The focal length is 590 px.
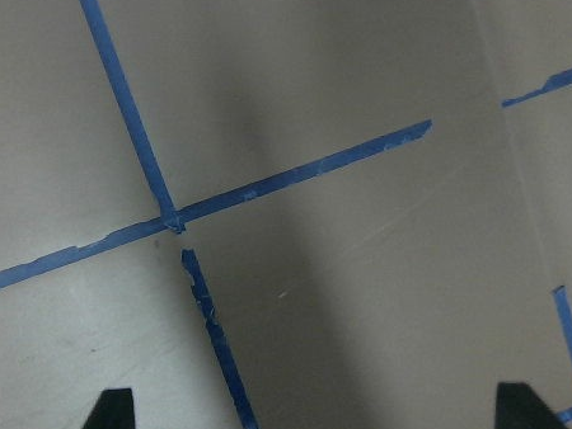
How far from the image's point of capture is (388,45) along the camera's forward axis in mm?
391

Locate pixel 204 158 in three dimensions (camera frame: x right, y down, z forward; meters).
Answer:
(-0.054, -0.037, 0.383)

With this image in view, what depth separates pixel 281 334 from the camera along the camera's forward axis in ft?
1.344

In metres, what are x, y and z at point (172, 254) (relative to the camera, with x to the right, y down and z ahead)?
(-0.075, 0.026, 0.389)

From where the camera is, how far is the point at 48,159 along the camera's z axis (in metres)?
0.367

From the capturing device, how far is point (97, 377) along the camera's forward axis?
0.393 m

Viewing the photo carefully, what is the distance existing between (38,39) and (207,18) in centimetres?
10.6

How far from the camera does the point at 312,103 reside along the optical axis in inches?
15.31

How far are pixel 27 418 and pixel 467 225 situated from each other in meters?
0.326

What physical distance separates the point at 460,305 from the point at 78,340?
0.265 metres

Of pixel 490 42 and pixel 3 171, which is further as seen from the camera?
pixel 490 42

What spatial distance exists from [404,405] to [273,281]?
13.4 centimetres

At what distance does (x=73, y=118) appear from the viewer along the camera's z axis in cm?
36.6

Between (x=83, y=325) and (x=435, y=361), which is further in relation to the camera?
(x=435, y=361)

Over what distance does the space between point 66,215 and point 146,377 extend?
12.2 cm

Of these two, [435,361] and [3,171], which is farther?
[435,361]

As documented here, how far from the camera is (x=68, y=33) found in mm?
357

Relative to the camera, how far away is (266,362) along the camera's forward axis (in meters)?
0.411

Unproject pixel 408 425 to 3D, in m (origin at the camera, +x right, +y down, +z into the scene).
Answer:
(0.088, 0.152, 0.436)

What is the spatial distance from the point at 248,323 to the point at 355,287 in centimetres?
7.8

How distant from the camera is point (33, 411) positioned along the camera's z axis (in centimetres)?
39.0
